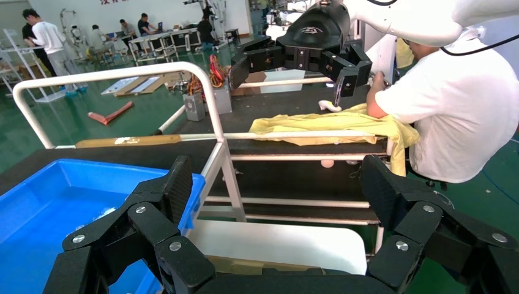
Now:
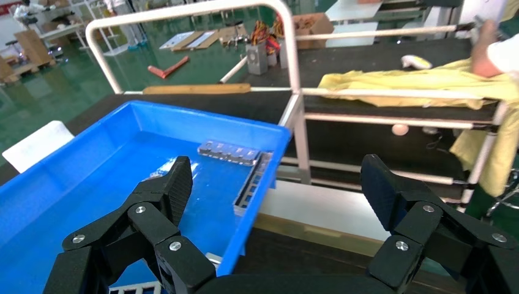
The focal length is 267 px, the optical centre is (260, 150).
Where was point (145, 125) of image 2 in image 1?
[74, 180]
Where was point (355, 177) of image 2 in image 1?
[291, 209]
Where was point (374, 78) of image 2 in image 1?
[295, 121]
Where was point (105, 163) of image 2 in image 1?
[30, 221]
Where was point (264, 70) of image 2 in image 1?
[202, 117]
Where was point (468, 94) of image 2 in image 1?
[364, 132]
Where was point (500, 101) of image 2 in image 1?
[388, 137]
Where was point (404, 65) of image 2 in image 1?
[321, 108]
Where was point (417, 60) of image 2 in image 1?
[330, 104]
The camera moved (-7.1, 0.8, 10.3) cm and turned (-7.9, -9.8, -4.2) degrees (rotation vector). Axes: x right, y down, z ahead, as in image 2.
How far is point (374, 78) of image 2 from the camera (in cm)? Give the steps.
Same point in image 1: (295, 121)
Lens distortion: small
Without the rotation = (295, 121) rotated by (7.9, 9.8, 4.2) degrees = (348, 86)
Shift in x = 348 - 374 = -26 px
Pixels from centre = 348 - 260 = 88 px
Depth = (focal length * move right - pixels from centre * move ahead) / shift = (267 * (-7.1) - 88 * 10.3) / (-26) = (-1895.7 - 906.4) / (-26) = -2802.1 / (-26) = 107.8 cm
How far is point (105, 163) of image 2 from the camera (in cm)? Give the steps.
Same point in image 1: (30, 221)
Lens distortion: small
Without the rotation = (30, 221) rotated by (7.9, 9.8, 4.2) degrees = (101, 164)
Shift in x = 101 - 105 = -4 px, too small to triangulate
Depth: about 50.5 cm
